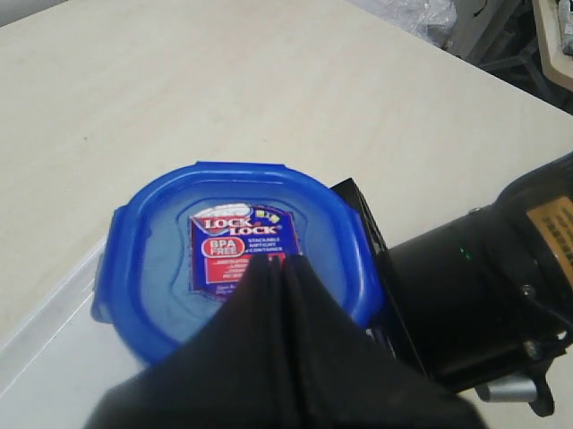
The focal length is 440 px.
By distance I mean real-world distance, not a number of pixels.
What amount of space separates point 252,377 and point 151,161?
1.044 ft

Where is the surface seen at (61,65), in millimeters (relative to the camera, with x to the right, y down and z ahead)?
(-199, -115, 397)

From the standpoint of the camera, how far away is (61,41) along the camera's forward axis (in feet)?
1.371

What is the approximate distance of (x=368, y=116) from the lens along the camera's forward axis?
48.1 centimetres

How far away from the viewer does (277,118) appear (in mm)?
437

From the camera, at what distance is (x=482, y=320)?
0.157 metres

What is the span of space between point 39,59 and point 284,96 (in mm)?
228

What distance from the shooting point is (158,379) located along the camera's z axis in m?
0.060

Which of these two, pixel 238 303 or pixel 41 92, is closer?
pixel 238 303

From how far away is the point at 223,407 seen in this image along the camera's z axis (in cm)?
5.2

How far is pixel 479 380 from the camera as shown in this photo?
0.161 metres

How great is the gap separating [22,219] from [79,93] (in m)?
0.135

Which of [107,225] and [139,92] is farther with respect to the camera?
[139,92]

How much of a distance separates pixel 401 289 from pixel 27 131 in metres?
0.310

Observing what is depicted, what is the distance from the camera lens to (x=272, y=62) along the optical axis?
49.6cm

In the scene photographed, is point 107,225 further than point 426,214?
No

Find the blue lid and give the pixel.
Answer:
(152,267)

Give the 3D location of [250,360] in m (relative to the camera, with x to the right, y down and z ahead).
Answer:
(-0.005, 0.025, 0.068)
